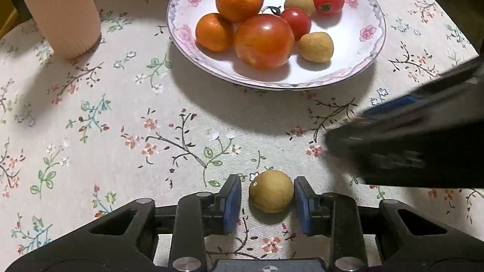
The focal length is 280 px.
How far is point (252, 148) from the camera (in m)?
0.181
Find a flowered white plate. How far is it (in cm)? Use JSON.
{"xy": [344, 77], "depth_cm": 17.2}
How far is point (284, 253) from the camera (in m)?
0.148
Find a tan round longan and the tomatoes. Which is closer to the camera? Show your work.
Tan round longan: at (271, 190), depth ≈ 14.7 cm
Tomatoes: at (264, 41), depth ≈ 17.8 cm
Comparison: 14.7 < 17.8
Closer: tan round longan
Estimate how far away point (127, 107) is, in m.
0.190
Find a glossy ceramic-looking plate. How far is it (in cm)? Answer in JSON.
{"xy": [370, 18], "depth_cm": 21.7}
